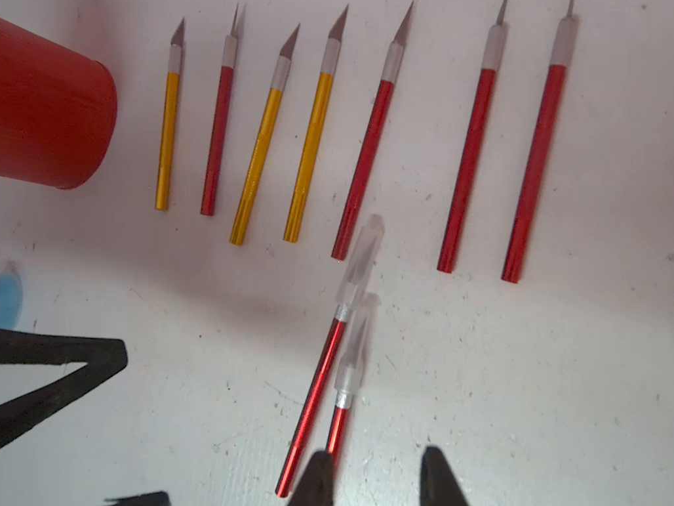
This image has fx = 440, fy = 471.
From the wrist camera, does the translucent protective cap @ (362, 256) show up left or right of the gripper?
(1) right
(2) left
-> (2)
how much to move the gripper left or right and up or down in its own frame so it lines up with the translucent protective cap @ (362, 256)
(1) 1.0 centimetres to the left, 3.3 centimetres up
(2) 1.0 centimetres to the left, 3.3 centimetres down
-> (2)
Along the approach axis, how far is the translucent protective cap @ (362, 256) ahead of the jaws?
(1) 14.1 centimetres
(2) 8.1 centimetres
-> (1)
